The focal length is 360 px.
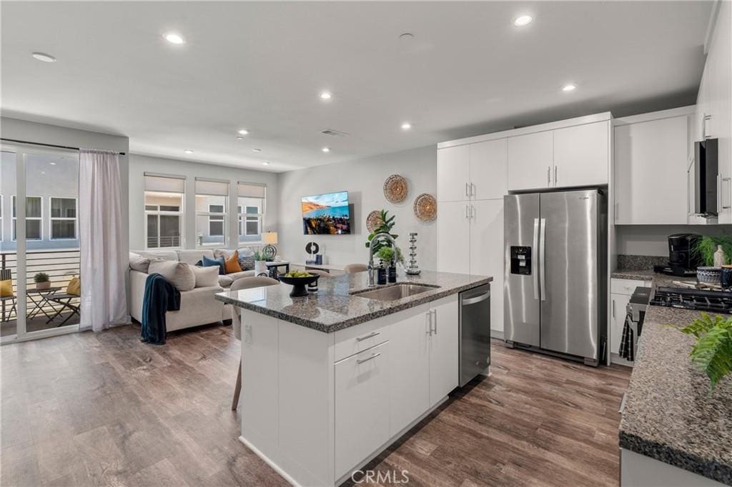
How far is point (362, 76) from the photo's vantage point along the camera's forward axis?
119 inches

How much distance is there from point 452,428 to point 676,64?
3.25 meters

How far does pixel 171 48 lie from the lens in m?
2.53

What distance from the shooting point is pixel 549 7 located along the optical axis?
6.81ft

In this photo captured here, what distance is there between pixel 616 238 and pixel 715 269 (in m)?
1.44

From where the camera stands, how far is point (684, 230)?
360 centimetres

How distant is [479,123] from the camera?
14.2ft

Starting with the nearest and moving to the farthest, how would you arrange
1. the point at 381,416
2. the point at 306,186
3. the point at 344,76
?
the point at 381,416
the point at 344,76
the point at 306,186

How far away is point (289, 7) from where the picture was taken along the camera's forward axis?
206 centimetres

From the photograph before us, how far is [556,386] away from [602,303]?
1146 millimetres

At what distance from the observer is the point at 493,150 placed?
4184 millimetres

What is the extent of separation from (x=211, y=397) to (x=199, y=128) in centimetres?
334

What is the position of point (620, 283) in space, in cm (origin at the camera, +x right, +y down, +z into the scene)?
(246, 39, 343)

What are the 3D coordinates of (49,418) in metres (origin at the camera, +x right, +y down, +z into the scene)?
(-2.24, 1.24, 2.52)

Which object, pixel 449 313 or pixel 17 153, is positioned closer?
pixel 449 313

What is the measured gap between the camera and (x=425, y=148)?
5.62 meters

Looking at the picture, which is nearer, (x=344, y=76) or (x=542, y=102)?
(x=344, y=76)

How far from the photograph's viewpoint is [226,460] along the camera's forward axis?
206 cm

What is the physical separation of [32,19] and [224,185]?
5.27 meters

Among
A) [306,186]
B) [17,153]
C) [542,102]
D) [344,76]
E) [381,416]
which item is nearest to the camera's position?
[381,416]

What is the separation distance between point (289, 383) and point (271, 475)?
0.54m

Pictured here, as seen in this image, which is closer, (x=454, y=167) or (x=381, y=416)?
(x=381, y=416)

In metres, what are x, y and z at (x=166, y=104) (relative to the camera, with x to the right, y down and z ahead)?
(-2.07, -1.44, 3.68)
